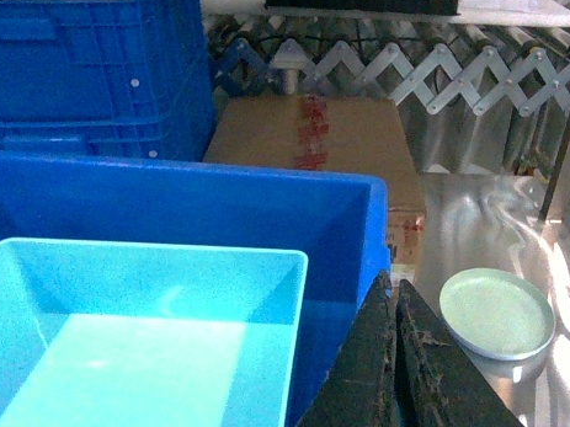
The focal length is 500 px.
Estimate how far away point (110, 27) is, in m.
0.611
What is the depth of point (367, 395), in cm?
6.9
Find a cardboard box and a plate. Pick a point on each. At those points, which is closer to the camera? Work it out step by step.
Cardboard box: at (351, 134), depth ≈ 97.4 cm
Plate: at (499, 315), depth ≈ 81.6 cm
Depths: 81.6 < 97.4
Closer to the camera: plate
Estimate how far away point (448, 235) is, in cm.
99.5
